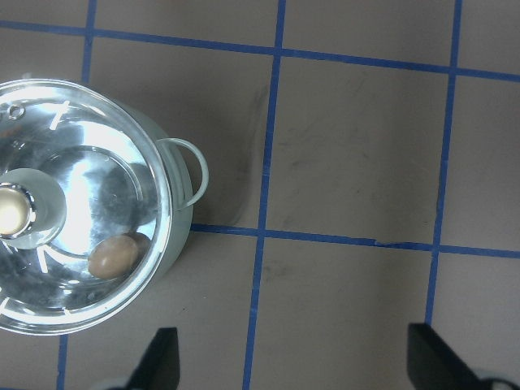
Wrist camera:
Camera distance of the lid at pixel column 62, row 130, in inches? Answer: 16.2 inches
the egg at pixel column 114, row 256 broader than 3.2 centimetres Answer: Yep
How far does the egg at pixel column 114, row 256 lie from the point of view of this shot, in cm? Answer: 40.3 centimetres
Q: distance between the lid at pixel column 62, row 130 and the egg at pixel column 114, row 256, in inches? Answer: 5.9 inches
